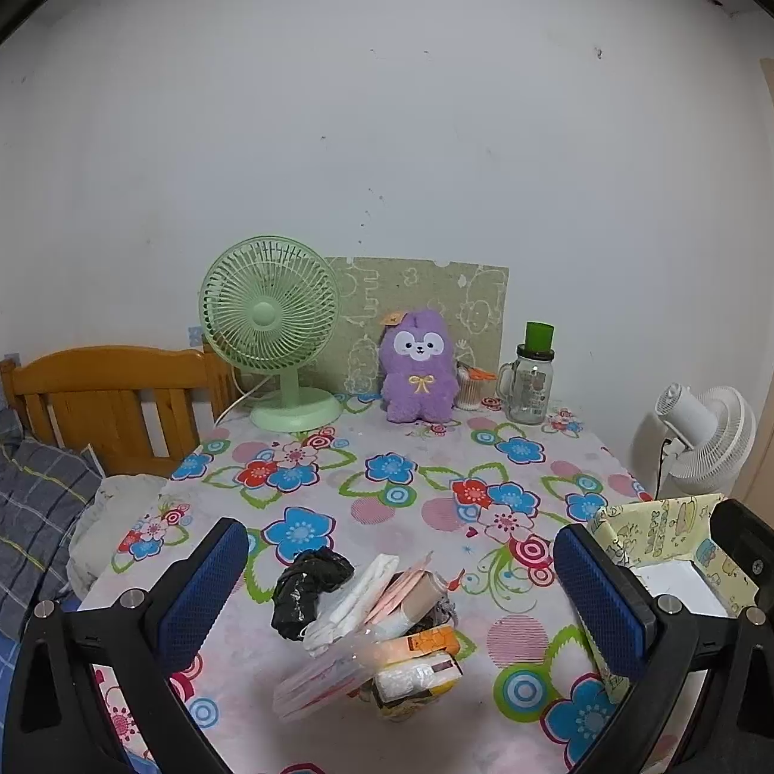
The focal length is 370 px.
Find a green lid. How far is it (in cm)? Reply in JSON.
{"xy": [539, 334], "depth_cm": 61.1}
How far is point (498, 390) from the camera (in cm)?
79.3
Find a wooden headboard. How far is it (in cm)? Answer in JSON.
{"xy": [93, 388], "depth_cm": 70.2}
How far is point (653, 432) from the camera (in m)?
0.855
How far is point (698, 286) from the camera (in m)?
0.686
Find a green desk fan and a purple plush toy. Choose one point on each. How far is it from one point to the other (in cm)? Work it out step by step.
Green desk fan: at (268, 294), depth ≈ 47.3 cm
Purple plush toy: at (420, 385), depth ≈ 63.9 cm
Difference across the image ≈ 25.0 cm
Depth difference = 63.9 - 47.3 = 16.6 cm
Distance = sqrt(difference across the image^2 + depth difference^2) = sqrt(25.0^2 + 16.6^2) = 30.0 cm
